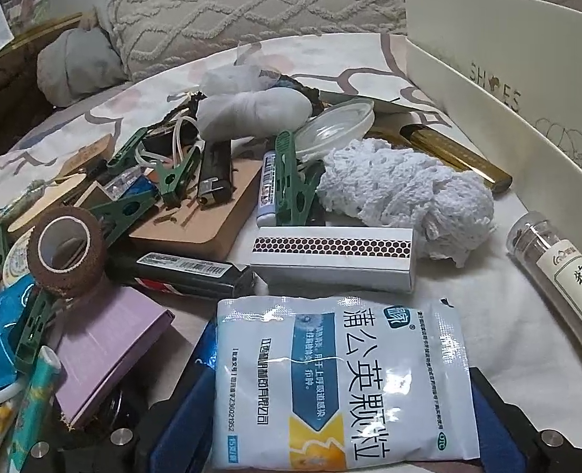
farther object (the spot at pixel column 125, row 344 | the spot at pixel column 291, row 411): the spot at pixel column 125, row 344
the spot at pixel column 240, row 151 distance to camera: 201 mm
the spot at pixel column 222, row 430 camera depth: 87 mm
